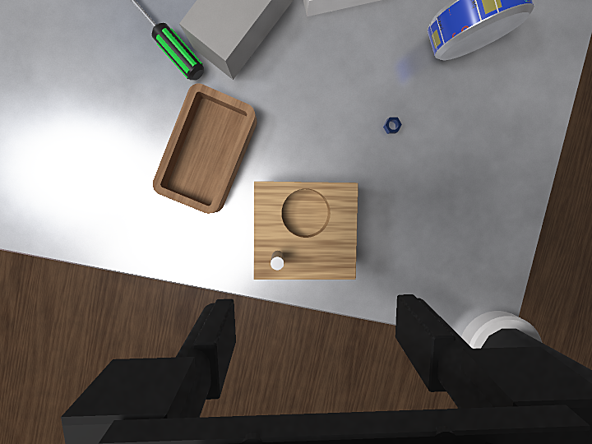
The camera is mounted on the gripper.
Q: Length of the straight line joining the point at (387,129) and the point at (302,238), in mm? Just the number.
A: 160
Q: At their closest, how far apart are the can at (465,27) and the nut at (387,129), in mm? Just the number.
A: 68
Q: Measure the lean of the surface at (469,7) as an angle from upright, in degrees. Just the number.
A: 50
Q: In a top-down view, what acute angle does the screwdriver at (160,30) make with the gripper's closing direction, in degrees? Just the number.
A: 50
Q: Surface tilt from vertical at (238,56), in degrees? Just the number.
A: 0
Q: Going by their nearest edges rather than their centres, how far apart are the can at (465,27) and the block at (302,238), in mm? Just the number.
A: 157
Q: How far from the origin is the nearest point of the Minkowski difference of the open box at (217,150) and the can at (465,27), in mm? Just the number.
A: 192
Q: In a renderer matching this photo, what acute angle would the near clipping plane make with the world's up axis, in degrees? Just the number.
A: 85
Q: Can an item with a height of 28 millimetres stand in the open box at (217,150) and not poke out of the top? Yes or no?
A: no
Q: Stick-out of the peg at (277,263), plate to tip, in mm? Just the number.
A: 33
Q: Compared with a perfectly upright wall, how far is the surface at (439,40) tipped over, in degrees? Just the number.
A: 1
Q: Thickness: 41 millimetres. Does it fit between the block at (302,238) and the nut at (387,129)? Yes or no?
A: yes
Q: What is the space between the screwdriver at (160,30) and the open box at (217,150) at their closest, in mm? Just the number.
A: 12
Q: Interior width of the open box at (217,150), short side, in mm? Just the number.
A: 54
